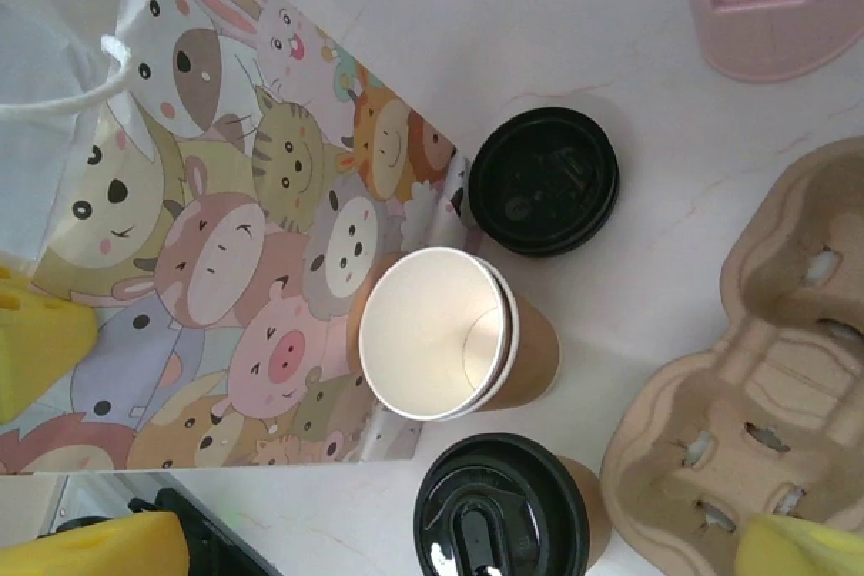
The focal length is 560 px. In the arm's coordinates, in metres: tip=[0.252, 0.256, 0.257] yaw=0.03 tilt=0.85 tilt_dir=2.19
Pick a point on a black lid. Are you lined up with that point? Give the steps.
Black lid: pixel (502, 523)
Where the gripper would land, going straight down: (700, 487)
Offset right in the image ≈ -0.065 m
Offset up in the image ≈ -0.014 m
Image right, in the arm's axes = (cos(yaw), sin(yaw)) = (cos(0.03), sin(0.03)) = (1.000, 0.030)
Image up, in the arm's axes = (-sin(yaw), cos(yaw)) = (-0.030, 1.000)
Move = offset right · image right + offset up · image up = -0.065 · (1.000, 0.030) + (-0.014) · (-0.030, 1.000) = (-0.065, -0.016) m
New position = tip + move = (0.252, 0.256) + (-0.065, -0.016) = (0.187, 0.240) m
Distance to move = √((-0.065)² + (-0.016)²) = 0.067 m
Lined up (within 0.02 m)? 0.067 ≥ 0.02, so no
